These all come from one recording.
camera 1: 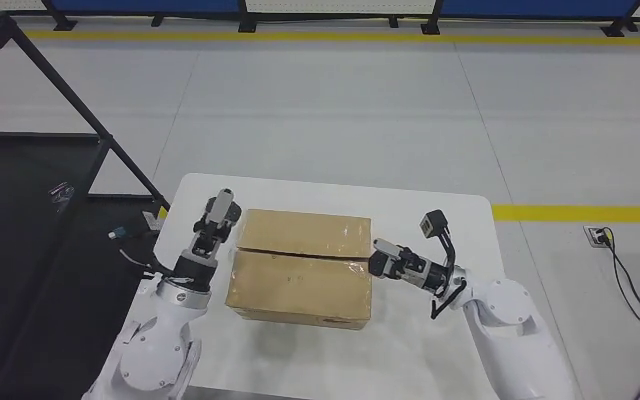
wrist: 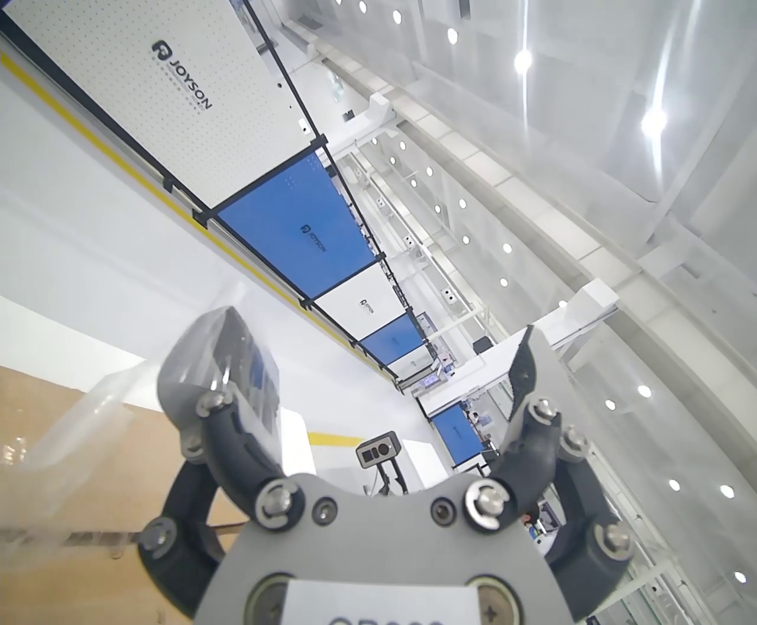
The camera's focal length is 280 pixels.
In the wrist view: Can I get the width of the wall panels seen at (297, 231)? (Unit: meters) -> 0.94
